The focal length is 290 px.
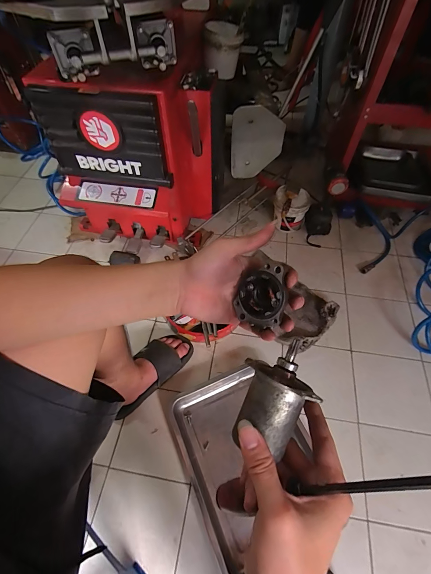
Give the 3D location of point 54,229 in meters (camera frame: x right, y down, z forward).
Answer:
(-0.621, -0.225, 1.130)

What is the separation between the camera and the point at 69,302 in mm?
306

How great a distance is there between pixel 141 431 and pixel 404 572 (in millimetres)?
627

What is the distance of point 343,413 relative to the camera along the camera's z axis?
758mm

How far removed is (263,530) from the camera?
207mm

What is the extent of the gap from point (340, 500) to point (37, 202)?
1.35m

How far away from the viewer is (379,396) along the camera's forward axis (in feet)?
2.58

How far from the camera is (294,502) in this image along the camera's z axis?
0.732 ft

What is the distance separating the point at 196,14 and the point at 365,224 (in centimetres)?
94.2

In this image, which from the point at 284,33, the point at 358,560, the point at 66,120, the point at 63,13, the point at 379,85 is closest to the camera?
the point at 63,13

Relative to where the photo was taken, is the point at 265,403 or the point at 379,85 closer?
the point at 265,403

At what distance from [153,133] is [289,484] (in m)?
0.75

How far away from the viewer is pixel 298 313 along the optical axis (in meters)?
0.89

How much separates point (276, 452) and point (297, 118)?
174.9 centimetres

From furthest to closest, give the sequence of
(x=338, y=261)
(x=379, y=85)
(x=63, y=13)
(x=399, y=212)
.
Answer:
(x=399, y=212)
(x=338, y=261)
(x=379, y=85)
(x=63, y=13)

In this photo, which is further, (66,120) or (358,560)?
(66,120)

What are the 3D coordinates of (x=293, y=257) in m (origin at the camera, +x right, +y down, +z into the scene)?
(0.285, -0.108, 1.064)

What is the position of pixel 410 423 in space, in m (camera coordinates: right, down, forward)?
(0.499, 0.350, 0.748)

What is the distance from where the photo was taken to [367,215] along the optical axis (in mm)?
1111

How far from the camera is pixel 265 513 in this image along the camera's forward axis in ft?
0.69

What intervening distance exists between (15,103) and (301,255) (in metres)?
1.28

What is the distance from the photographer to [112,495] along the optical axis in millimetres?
662

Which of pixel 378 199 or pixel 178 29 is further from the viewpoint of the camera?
pixel 378 199
